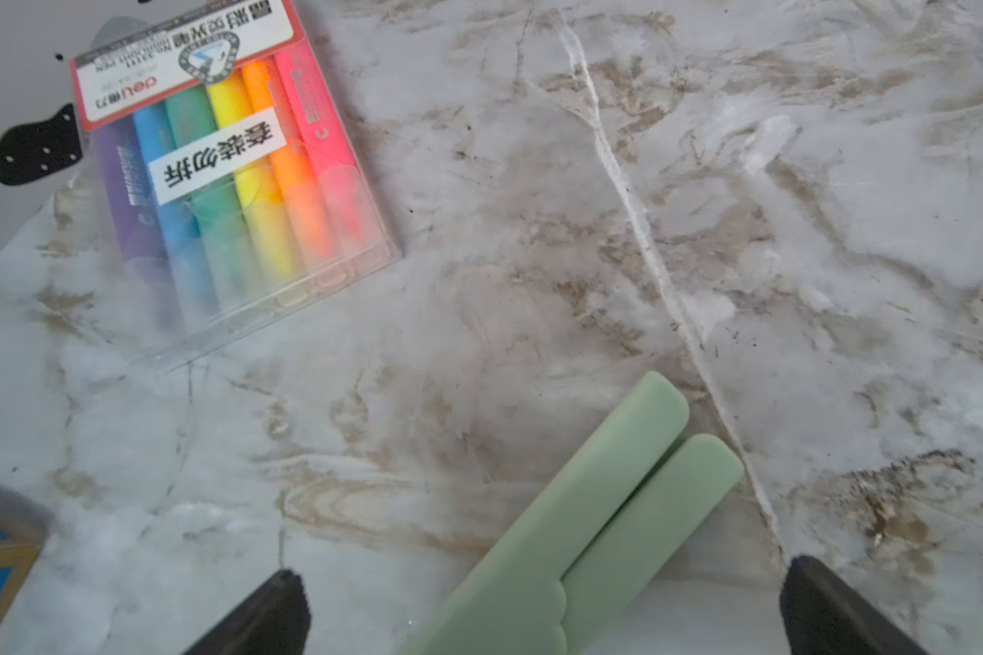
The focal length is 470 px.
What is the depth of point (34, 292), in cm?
18.7
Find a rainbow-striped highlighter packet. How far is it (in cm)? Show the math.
Location: (225, 174)
Endpoints: (104, 220), (341, 119)
Size in the image = √((341 − 104)² + (220 − 119)²) = 258 px
Physical size ≈ 9.5 cm
Depth = focal length × physical size ÷ size in the image = 470 × 9.5 ÷ 258 = 17.3 cm
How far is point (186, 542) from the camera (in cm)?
15.6
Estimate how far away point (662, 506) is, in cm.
12.9
